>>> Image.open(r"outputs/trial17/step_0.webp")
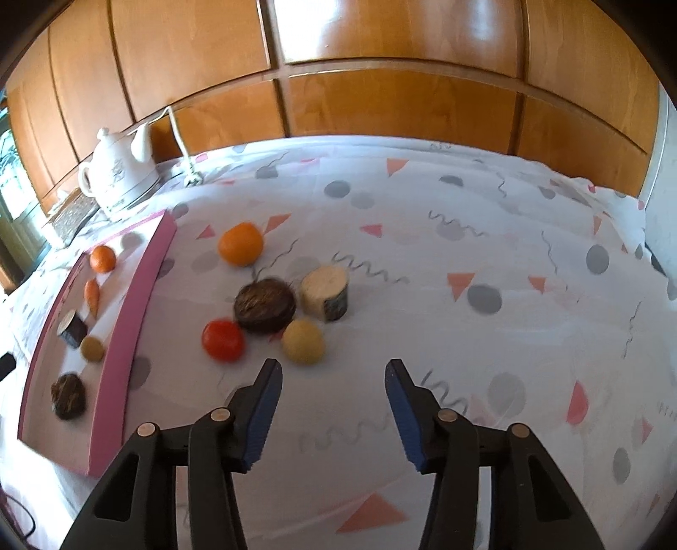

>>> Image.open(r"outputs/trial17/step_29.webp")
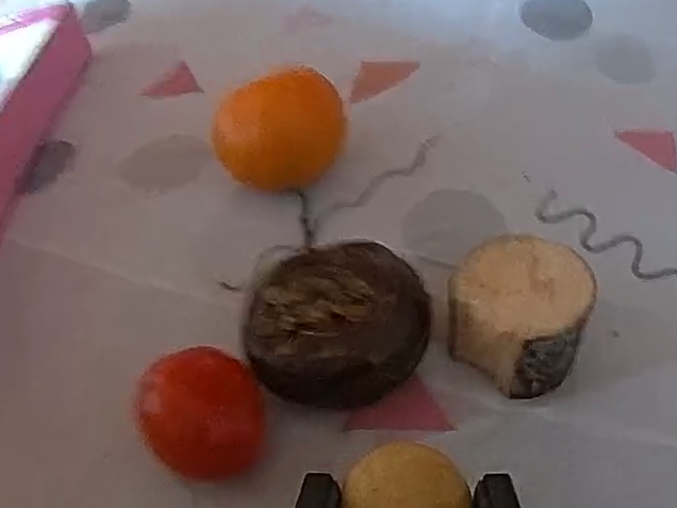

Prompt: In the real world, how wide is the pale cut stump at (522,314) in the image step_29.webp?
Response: approx. 32 mm

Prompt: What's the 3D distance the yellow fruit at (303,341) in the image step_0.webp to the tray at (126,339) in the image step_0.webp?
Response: approx. 149 mm

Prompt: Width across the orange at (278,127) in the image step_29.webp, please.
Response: approx. 41 mm

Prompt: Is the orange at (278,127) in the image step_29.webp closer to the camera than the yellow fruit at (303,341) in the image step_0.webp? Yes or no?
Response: no

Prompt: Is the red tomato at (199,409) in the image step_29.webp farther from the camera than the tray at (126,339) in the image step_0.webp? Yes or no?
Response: no

